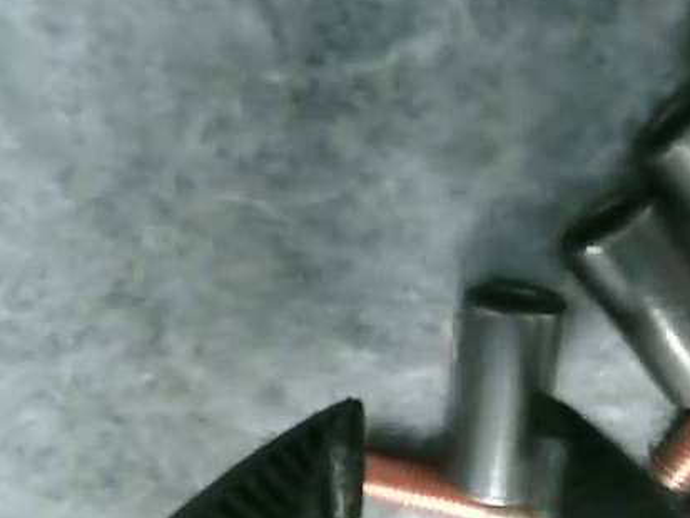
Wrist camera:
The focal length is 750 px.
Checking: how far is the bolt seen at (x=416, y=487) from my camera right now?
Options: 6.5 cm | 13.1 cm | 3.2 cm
13.1 cm
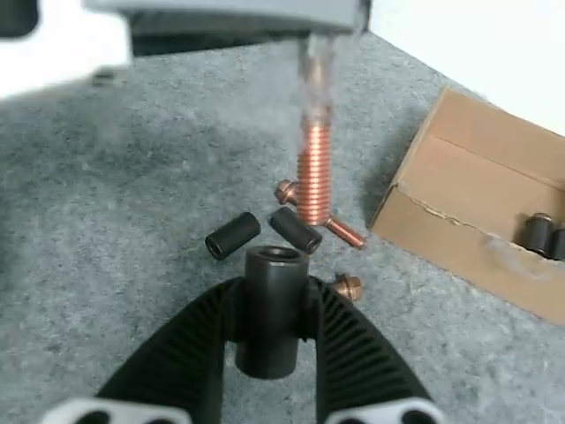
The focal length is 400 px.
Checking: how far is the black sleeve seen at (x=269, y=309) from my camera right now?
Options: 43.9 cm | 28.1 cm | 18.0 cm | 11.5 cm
11.5 cm
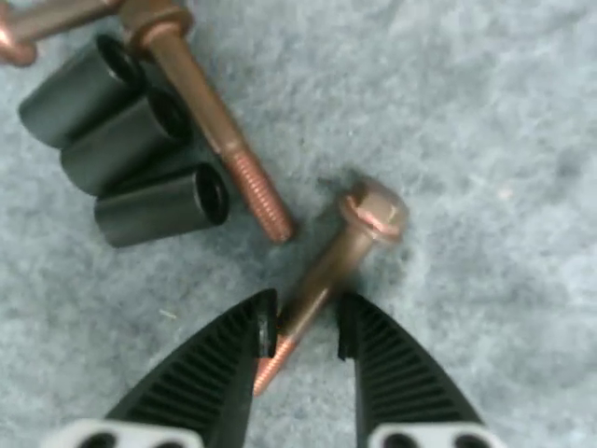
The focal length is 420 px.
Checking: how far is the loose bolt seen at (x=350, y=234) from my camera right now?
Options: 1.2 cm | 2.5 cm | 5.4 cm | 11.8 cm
11.8 cm
